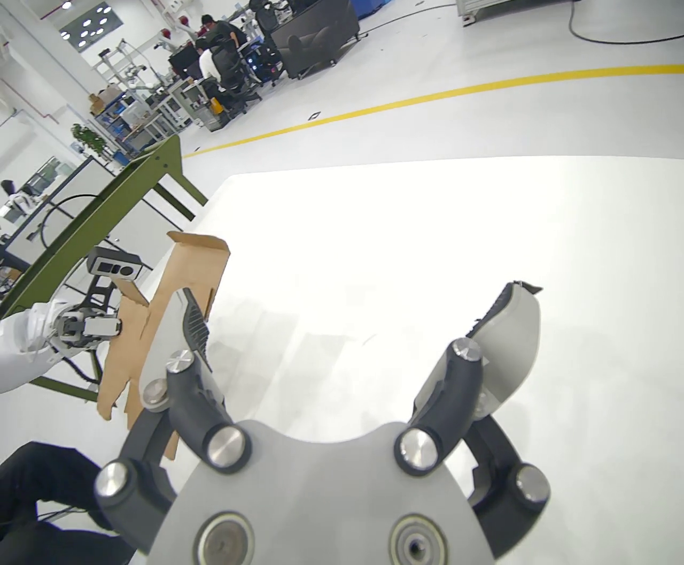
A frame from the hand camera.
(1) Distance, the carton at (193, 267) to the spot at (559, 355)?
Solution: Just about 14.1 inches.
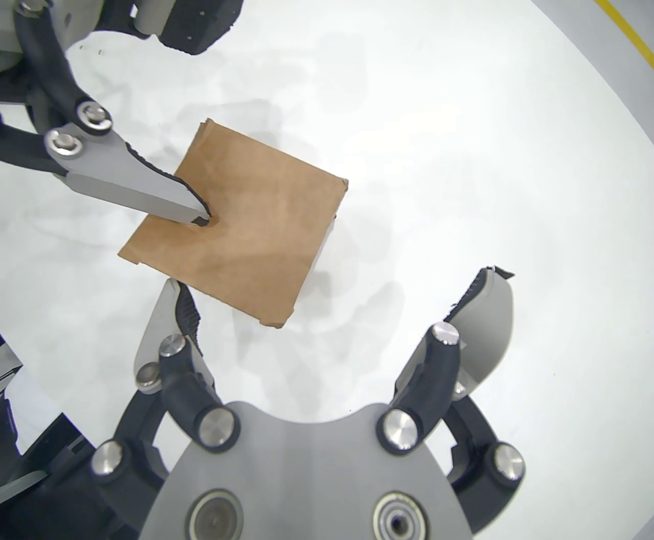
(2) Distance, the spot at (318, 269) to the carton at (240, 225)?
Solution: Just about 3.9 inches.
